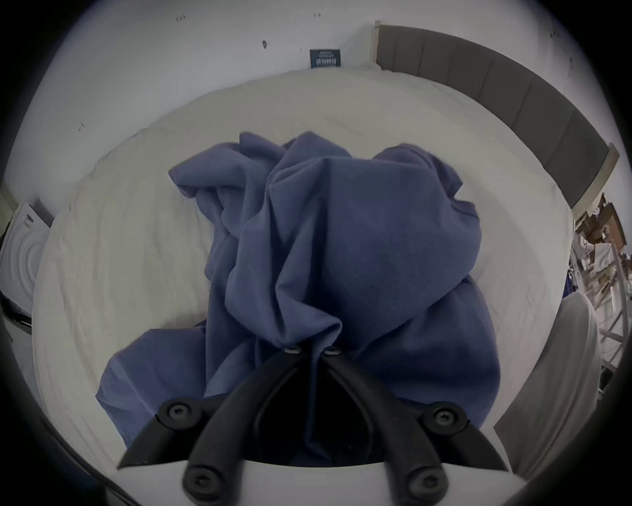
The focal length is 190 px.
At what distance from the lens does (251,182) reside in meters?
0.13

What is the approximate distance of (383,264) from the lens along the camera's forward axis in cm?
9.2

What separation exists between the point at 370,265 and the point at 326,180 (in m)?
0.05

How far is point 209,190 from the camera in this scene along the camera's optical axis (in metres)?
0.16

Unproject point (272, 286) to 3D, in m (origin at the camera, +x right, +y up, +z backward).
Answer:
(-0.023, -0.017, -0.095)

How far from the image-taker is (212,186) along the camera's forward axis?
149 millimetres

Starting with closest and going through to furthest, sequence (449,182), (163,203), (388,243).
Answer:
1. (388,243)
2. (449,182)
3. (163,203)

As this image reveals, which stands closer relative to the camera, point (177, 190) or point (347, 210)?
point (347, 210)

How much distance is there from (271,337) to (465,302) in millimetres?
125

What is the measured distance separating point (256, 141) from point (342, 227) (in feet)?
0.44

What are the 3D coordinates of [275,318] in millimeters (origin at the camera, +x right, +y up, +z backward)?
(-21, -33, -92)

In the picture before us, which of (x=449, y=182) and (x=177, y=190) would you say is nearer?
(x=449, y=182)

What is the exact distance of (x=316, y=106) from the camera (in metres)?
0.29

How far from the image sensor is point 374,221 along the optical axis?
92 mm

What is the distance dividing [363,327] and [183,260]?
0.16 m

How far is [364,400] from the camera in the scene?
0.05 metres

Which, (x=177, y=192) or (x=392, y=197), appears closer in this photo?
(x=392, y=197)

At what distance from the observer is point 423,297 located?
9.0cm

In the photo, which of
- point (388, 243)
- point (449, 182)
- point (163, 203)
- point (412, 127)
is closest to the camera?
point (388, 243)

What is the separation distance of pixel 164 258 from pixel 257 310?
134mm

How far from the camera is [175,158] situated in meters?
0.23

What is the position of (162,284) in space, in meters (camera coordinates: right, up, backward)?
(-0.143, -0.028, -0.134)

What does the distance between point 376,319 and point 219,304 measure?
98 mm
